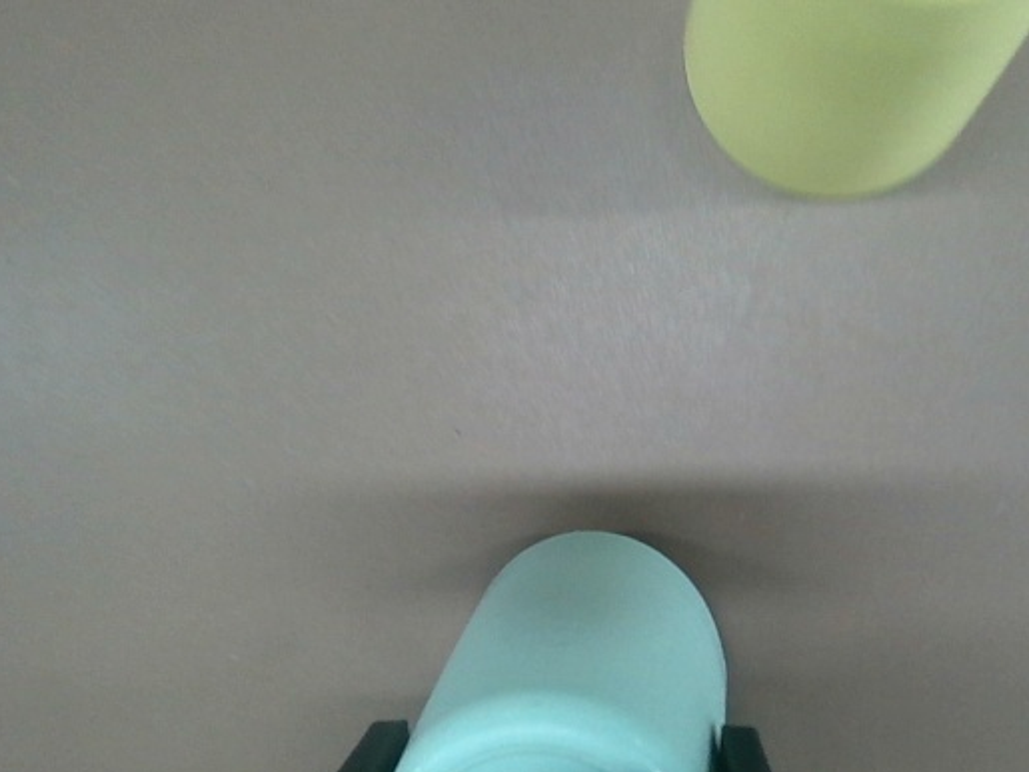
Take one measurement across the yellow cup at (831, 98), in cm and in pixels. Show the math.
Physical size ≈ 6.6 cm
Opposite edges: (694, 98), (984, 98)
Size in pixels = 984 - 694 = 290 px
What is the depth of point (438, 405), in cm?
20.8
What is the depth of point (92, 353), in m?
0.214
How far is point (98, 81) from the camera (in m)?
0.207
